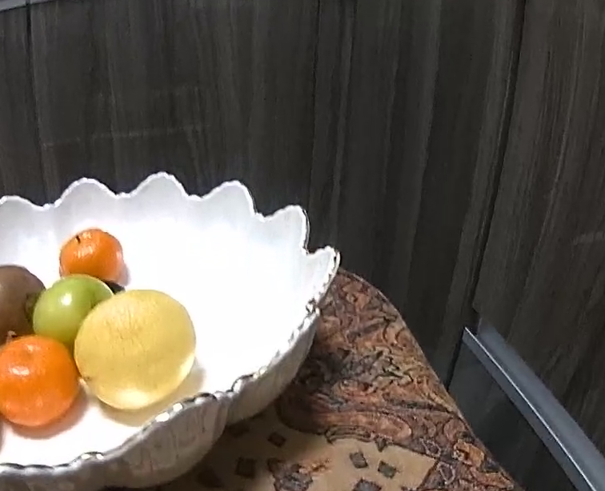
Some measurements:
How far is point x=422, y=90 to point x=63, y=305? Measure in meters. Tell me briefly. ~0.404 meters
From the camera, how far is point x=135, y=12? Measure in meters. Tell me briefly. Approximately 0.599 meters.
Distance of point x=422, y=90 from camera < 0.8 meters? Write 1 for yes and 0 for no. 1
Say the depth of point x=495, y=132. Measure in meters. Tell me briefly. 0.378 meters or so.
